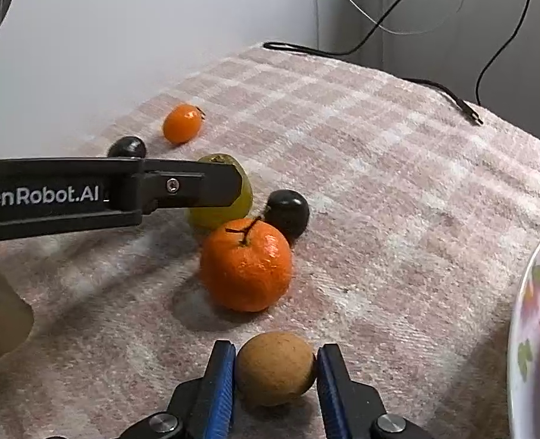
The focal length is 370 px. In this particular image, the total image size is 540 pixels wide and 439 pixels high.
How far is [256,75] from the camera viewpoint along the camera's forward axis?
0.306m

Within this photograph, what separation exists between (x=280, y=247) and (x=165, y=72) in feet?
0.866

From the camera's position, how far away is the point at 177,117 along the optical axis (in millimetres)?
233

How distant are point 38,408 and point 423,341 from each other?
163 millimetres

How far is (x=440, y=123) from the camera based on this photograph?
0.236 meters

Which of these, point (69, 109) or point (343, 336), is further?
point (69, 109)

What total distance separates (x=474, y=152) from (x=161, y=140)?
211 mm

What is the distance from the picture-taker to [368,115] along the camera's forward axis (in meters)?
0.244

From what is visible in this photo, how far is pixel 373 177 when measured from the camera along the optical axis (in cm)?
19.9

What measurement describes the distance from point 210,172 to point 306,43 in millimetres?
402

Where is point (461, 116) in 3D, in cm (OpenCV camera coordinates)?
(14.2, -8.0, 24.1)

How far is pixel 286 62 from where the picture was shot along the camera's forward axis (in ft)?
1.046

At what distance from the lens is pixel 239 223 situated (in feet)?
0.475

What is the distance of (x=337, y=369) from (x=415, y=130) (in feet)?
0.608

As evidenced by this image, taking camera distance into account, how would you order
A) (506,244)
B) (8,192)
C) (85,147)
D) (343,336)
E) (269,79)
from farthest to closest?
(269,79) → (85,147) → (506,244) → (343,336) → (8,192)

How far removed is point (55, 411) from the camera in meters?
0.117

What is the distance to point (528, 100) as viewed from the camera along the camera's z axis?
40.5 cm

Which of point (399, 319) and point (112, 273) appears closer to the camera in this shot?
point (399, 319)

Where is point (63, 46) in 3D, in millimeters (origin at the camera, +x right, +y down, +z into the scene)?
(-164, -144, 239)

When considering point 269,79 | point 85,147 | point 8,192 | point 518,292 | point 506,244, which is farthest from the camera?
point 269,79

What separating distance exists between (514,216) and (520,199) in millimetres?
18

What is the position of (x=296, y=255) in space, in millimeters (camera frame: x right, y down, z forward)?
(12, 16, 167)

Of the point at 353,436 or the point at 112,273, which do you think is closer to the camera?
the point at 353,436
